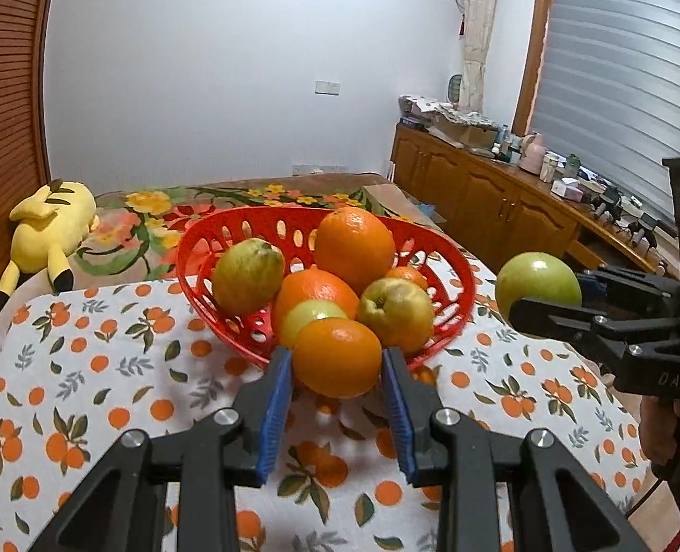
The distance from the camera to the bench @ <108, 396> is 20.9 centimetres.
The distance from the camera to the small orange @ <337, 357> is 11.1 centimetres.
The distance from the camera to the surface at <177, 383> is 24.1 centimetres.
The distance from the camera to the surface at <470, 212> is 169.8 centimetres.
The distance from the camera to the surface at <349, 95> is 195.3 centimetres.
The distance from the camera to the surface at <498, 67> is 165.3 centimetres.
